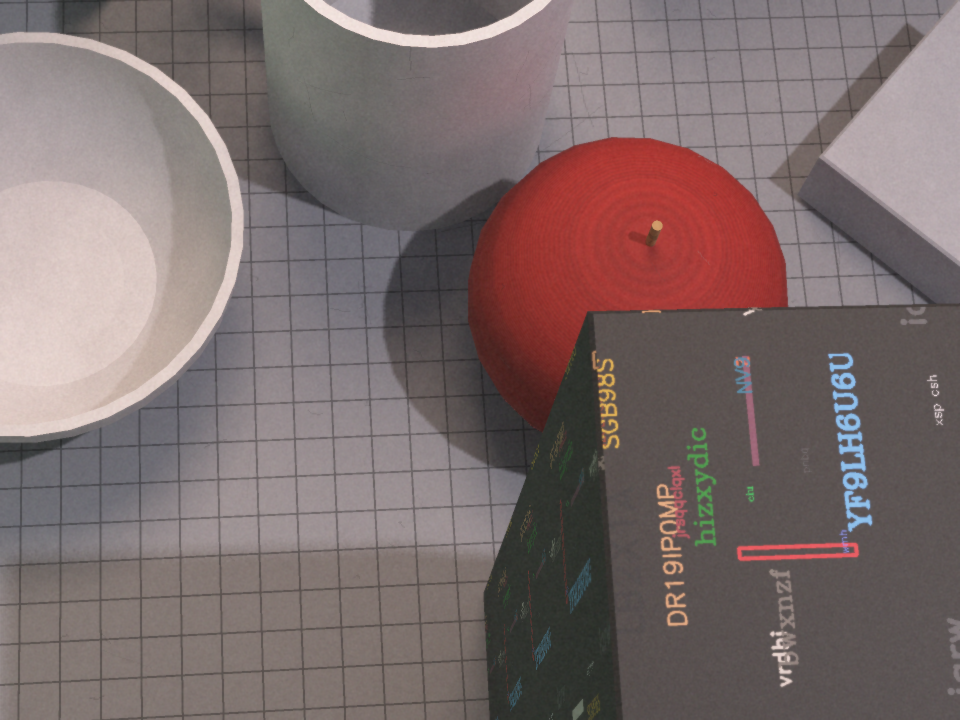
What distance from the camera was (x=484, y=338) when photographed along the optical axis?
0.478 m

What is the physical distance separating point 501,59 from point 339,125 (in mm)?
54

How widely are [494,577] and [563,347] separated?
2.38 inches

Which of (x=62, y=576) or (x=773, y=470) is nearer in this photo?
(x=773, y=470)

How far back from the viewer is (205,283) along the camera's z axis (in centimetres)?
50.6

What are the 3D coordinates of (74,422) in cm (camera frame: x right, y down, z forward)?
(-10.0, 1.5, 46.7)

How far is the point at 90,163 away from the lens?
1.727 feet

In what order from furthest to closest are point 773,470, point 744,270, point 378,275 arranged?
point 378,275 → point 744,270 → point 773,470

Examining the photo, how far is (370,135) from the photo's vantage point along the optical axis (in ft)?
1.577

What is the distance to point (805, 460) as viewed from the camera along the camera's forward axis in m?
0.292

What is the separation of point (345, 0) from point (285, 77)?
0.077 meters

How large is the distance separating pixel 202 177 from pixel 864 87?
7.83 inches

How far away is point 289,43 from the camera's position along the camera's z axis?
0.464 m

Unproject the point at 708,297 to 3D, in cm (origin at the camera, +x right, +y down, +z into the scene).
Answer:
(5.5, -1.5, 45.7)

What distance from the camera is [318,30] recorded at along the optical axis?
1.450ft

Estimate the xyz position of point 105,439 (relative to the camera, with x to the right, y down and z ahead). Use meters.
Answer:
(-0.101, 0.021, 0.511)

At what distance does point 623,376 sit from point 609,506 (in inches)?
0.83

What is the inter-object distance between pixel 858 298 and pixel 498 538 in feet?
0.413

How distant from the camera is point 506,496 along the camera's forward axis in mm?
514

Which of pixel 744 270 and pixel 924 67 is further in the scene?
pixel 924 67

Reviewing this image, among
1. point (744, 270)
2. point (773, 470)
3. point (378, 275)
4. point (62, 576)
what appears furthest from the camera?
point (378, 275)

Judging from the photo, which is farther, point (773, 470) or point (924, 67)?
point (924, 67)

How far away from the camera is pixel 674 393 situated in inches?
11.56
